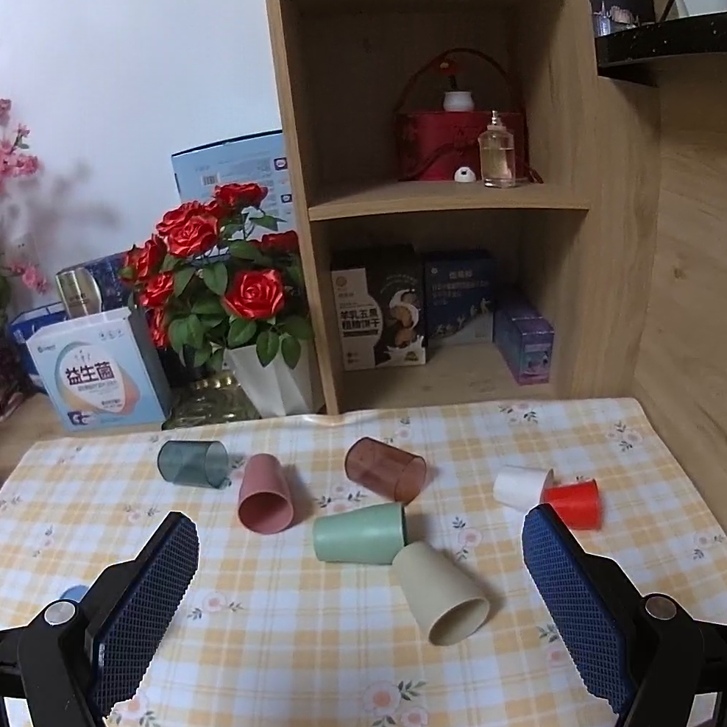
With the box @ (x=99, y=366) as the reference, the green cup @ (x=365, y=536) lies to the right in the picture.
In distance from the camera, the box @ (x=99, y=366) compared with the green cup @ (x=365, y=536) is farther.
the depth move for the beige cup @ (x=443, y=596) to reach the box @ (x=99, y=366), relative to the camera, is farther
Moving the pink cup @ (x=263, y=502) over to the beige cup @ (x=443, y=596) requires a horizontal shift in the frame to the right.
